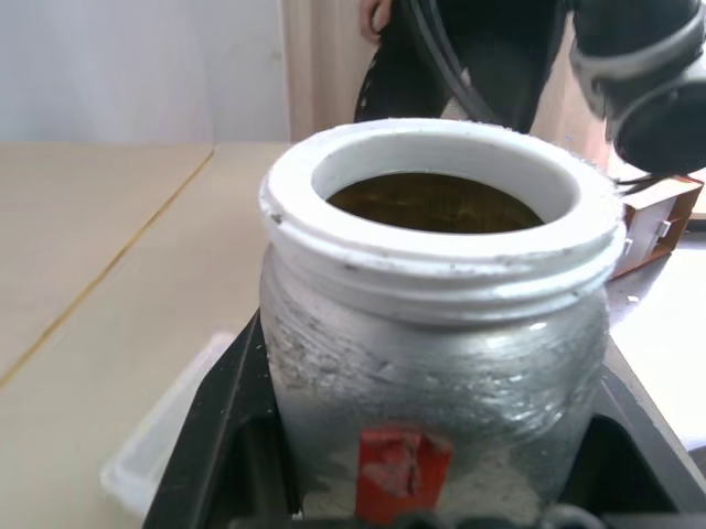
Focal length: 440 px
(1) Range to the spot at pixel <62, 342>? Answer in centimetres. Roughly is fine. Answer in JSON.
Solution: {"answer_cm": 30}
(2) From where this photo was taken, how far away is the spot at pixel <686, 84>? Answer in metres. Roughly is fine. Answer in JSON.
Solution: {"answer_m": 0.23}
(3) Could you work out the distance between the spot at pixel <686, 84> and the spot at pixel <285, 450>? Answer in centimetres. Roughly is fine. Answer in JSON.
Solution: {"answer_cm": 28}
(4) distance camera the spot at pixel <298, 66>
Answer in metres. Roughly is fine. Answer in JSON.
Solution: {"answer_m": 0.91}
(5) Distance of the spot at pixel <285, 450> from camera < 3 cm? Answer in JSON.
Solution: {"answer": false}
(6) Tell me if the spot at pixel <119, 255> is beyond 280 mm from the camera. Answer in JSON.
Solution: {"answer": true}
